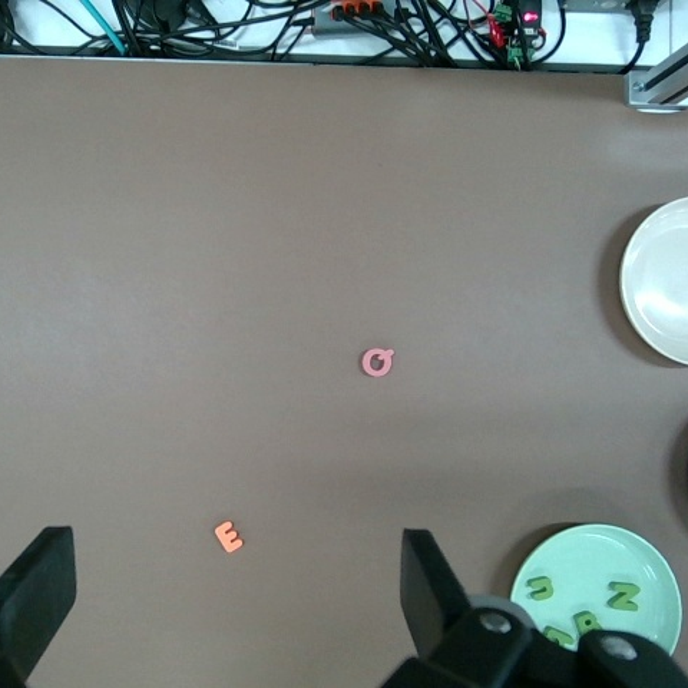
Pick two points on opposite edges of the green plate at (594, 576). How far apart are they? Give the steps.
True span ~ 18.4 cm
Edge pixels: (514, 583), (678, 590)
Span in pixels = sqrt((678 - 514)**2 + (590 - 583)**2) = 164 px
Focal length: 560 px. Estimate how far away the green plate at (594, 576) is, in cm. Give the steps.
Distance from the camera = focal length * true span / span in pixels = 560 * 18.4 / 164 = 62.8 cm
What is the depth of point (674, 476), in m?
0.654
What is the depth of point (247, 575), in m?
0.633
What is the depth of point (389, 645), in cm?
63.7
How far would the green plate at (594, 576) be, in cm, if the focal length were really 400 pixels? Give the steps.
Distance from the camera = focal length * true span / span in pixels = 400 * 18.4 / 164 = 44.9 cm
